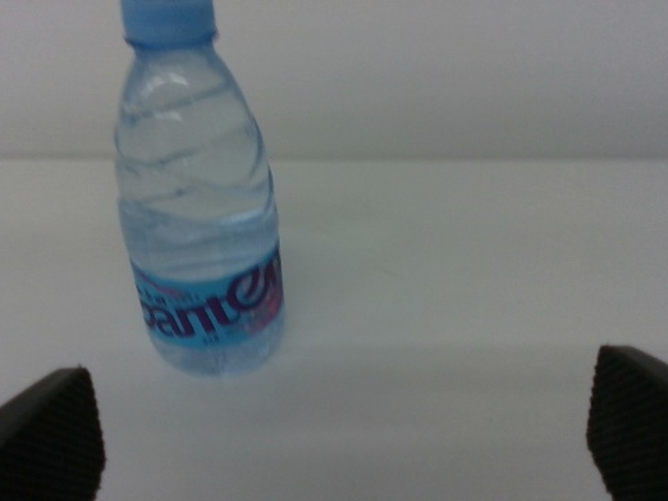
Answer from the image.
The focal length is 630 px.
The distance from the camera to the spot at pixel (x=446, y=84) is 19 inches.
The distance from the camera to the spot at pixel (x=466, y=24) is 18 inches.
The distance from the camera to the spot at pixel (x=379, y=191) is 17 inches.
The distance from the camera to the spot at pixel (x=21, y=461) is 4 inches.
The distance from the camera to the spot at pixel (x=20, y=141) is 21 inches.
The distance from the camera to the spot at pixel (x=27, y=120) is 20 inches.
